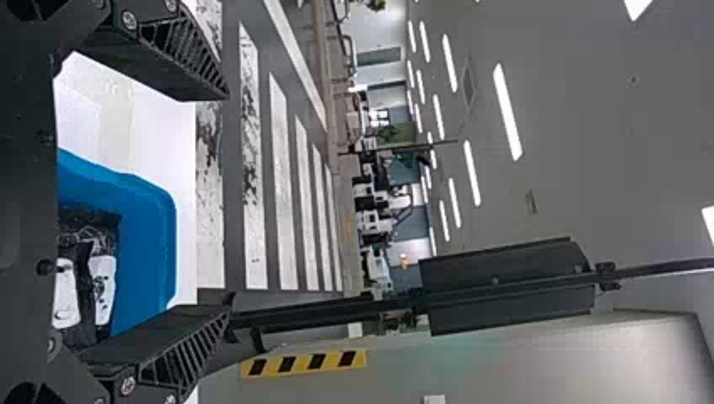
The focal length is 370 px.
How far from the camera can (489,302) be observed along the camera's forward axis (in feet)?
5.048

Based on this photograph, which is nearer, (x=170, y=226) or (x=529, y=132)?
(x=170, y=226)

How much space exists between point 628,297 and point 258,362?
2481 mm

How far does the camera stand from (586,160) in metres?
2.797

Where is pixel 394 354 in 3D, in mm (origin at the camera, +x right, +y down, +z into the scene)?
(187, 874, 2069)

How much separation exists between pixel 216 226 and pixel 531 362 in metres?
1.925

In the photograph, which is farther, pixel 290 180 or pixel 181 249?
pixel 290 180

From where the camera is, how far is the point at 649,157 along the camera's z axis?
85.56 inches

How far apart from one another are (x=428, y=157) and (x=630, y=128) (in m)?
4.124

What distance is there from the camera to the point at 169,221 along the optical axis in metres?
0.404

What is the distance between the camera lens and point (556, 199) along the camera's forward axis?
3.274 meters

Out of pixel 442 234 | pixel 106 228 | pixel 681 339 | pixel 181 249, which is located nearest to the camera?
pixel 106 228

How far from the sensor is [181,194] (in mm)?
551

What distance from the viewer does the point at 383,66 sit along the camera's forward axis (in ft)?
21.090

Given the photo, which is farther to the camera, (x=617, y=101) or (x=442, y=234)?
(x=442, y=234)

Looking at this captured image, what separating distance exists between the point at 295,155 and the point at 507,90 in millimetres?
2575

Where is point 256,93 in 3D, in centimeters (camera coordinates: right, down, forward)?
(-89.6, -91.5, 311.0)

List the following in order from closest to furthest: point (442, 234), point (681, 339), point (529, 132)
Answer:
1. point (681, 339)
2. point (529, 132)
3. point (442, 234)

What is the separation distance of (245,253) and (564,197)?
8.686 feet

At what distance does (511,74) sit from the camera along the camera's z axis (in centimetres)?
415.4

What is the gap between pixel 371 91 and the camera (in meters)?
6.483

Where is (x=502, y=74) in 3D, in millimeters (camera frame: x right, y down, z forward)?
(1681, -1505, 4351)

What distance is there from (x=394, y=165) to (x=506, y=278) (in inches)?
197.57
